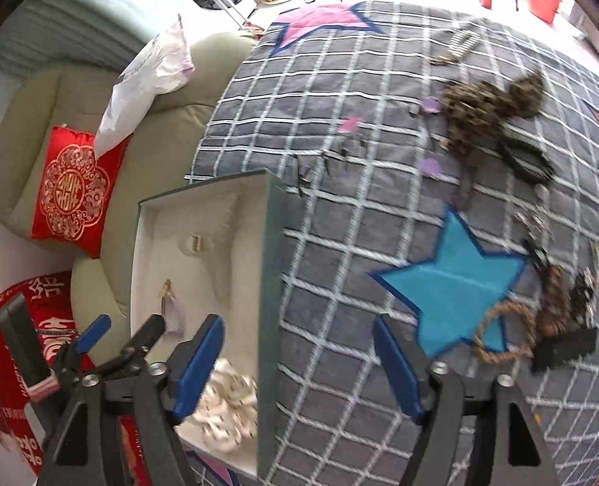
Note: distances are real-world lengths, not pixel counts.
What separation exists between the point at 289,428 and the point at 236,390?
0.065m

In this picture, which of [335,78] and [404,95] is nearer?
[404,95]

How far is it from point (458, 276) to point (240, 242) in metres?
0.192

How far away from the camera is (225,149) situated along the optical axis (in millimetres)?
267

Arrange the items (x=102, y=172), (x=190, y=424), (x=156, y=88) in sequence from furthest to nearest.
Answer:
(x=102, y=172), (x=156, y=88), (x=190, y=424)

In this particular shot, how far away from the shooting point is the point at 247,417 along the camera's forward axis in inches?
7.08

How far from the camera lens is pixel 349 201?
20.3 cm

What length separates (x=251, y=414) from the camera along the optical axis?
0.181 meters

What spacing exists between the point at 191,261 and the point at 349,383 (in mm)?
201

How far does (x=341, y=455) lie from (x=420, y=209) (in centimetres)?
22.6

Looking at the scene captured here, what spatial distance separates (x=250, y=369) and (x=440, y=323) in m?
0.170

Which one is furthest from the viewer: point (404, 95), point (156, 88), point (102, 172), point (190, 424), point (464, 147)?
point (102, 172)

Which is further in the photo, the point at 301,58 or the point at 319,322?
the point at 301,58

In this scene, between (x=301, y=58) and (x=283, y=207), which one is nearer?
(x=283, y=207)

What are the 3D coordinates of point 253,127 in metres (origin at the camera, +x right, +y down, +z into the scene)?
(-0.051, -0.130, 0.257)

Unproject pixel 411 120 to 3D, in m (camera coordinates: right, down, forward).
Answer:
(0.102, -0.113, 0.193)

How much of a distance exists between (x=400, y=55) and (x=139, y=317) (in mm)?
455

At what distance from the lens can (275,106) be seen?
9.99 inches

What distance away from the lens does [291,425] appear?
0.186 meters

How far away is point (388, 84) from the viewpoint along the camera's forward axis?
0.680ft

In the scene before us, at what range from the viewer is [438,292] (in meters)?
0.165

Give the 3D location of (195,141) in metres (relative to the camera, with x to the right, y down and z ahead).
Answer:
(-0.212, -0.212, 0.454)

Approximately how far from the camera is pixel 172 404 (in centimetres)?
6.0
